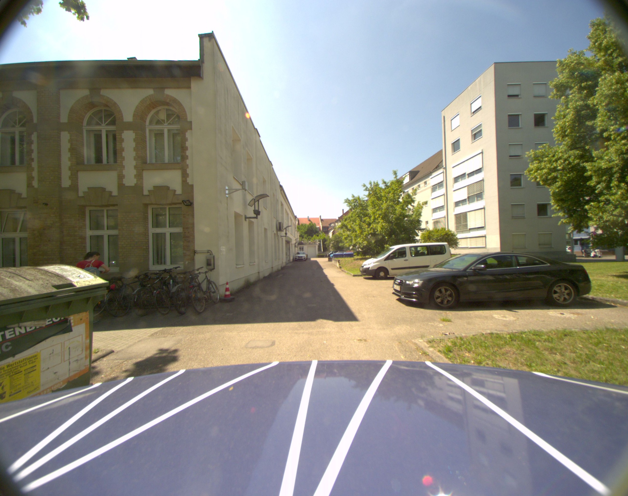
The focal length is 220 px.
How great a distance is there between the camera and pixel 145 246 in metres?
7.48

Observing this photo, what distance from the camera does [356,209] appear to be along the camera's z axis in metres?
22.9

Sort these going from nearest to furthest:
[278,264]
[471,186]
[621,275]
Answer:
[621,275] < [278,264] < [471,186]

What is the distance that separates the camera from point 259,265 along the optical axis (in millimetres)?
12571

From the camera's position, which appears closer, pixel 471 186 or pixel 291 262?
pixel 471 186

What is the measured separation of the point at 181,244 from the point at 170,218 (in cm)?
101

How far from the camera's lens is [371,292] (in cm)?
879

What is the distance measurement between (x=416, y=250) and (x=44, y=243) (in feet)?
53.0

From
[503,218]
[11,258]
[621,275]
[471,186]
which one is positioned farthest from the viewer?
[471,186]

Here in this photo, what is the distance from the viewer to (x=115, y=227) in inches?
287

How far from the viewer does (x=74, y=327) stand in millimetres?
1983

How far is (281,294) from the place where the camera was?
882 cm

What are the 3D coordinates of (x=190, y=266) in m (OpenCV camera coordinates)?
(-4.14, 0.52, 7.32)

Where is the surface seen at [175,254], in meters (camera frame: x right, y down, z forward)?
(-5.07, 0.14, 8.03)

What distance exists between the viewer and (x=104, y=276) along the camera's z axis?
5.29 metres

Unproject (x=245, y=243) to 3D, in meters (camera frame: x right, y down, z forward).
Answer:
(-3.28, -0.34, 10.34)

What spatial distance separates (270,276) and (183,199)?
8.88m

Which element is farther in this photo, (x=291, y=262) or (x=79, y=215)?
(x=291, y=262)

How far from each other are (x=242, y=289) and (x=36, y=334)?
8.20 metres

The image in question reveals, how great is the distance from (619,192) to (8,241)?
21517mm

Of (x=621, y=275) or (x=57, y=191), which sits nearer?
(x=57, y=191)

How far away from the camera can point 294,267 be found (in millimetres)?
24294

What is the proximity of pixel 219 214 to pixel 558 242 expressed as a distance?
31.7 m
